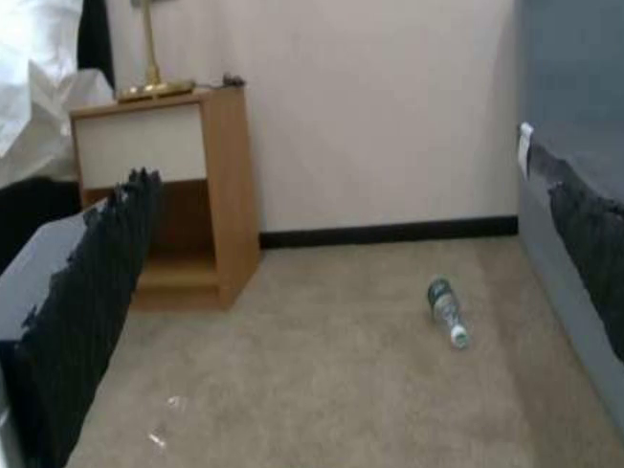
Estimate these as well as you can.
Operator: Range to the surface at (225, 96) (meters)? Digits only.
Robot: 1.30
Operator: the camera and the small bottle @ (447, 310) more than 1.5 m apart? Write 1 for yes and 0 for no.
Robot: 0
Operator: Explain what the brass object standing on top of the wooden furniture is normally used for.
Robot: It looks like the base of a lamp, which is used to light a room.
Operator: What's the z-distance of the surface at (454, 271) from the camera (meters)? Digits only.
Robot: 1.30
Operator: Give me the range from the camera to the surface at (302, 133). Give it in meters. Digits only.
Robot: 1.52
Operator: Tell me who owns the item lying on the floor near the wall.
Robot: Can't tell from the photo
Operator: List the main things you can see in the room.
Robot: Bottle, wooden nightstand, brass lamp base, carpet, wall
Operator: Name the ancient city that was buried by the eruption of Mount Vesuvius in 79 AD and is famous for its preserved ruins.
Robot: Pompeii
